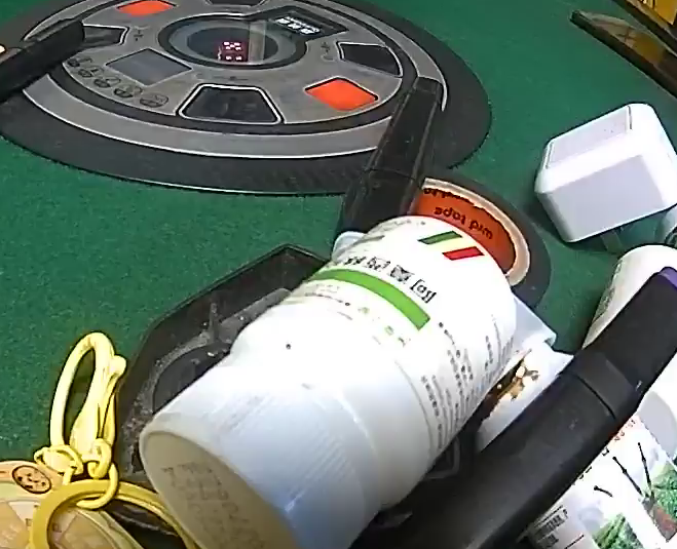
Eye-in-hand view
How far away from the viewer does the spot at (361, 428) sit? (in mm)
~76 millimeters
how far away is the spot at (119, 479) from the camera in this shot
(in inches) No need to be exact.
~4 inches
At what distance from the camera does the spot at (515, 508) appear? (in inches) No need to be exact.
~3 inches
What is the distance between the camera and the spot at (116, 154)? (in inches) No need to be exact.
~7 inches
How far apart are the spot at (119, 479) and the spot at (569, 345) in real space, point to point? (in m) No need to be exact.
~0.13 meters
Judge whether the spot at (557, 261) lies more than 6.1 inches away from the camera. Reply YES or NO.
YES
